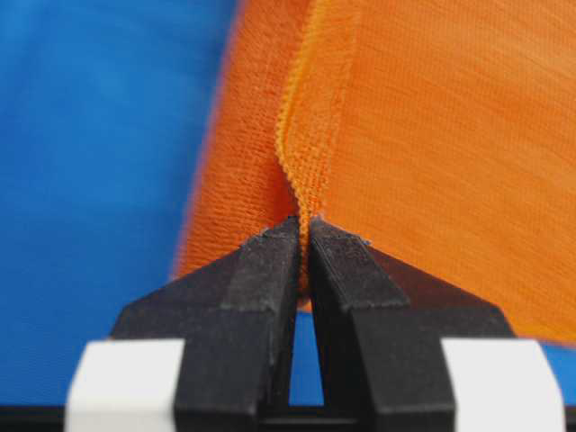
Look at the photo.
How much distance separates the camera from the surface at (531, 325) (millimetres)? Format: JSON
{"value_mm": 191}
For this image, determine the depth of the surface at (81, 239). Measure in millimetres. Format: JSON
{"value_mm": 203}
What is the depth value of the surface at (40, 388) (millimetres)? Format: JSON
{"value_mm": 189}
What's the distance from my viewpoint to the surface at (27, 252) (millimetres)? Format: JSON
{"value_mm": 201}
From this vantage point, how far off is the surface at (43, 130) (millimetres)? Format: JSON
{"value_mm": 212}
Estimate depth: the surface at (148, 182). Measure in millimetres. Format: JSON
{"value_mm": 208}
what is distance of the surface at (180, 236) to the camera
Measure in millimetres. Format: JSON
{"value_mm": 203}
